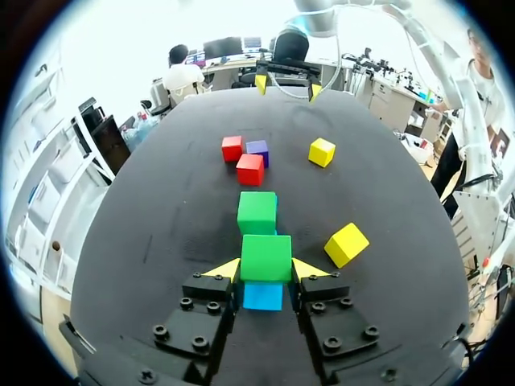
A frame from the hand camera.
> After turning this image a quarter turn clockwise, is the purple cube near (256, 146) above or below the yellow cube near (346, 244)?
above
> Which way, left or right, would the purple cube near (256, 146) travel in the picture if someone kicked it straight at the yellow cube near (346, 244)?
right
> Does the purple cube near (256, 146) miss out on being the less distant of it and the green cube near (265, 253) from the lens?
yes
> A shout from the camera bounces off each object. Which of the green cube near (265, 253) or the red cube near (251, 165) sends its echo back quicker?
the green cube
